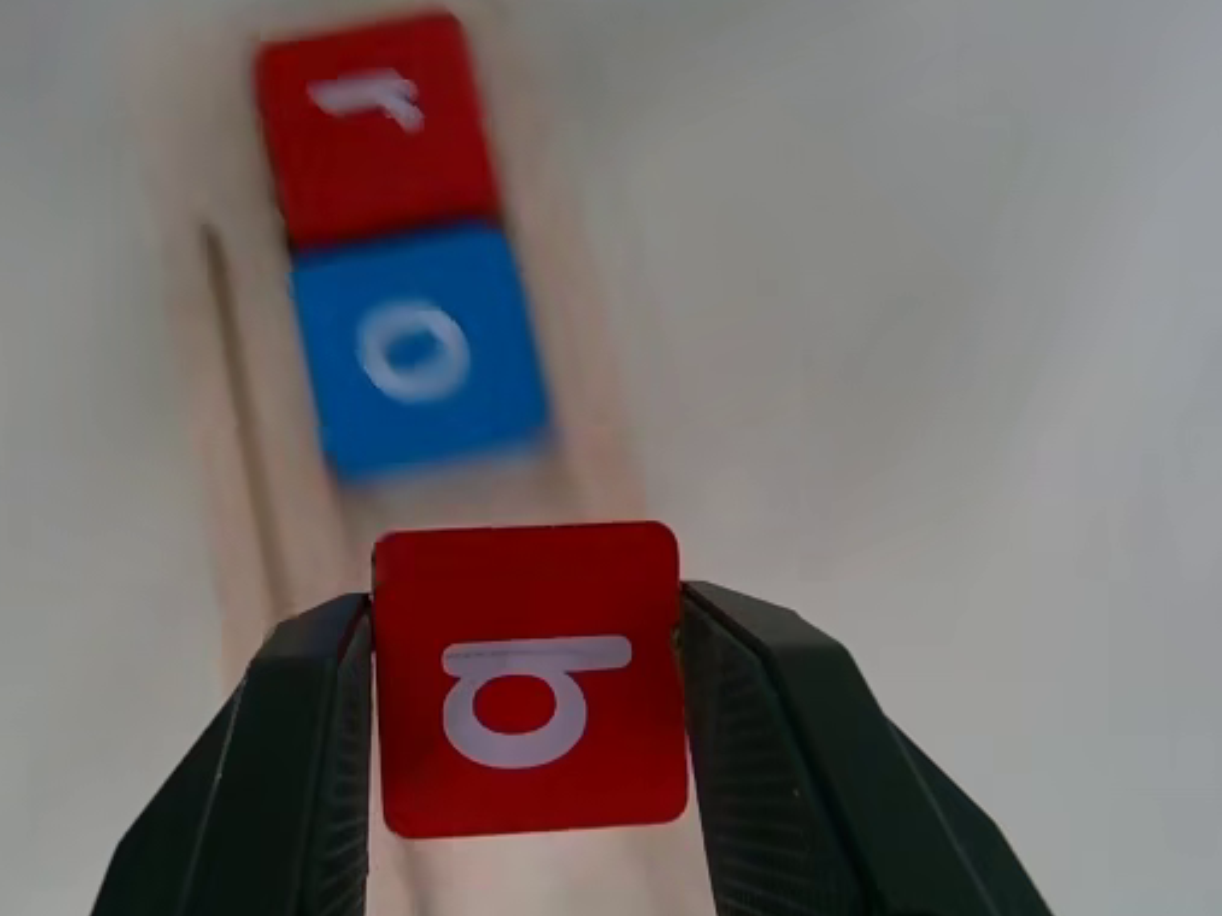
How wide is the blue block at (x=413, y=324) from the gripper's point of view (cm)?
3.2 cm
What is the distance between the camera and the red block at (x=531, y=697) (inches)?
3.9 in
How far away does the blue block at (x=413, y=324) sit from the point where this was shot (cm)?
13.7 cm
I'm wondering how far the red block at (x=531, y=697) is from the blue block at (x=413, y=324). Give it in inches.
2.5 in
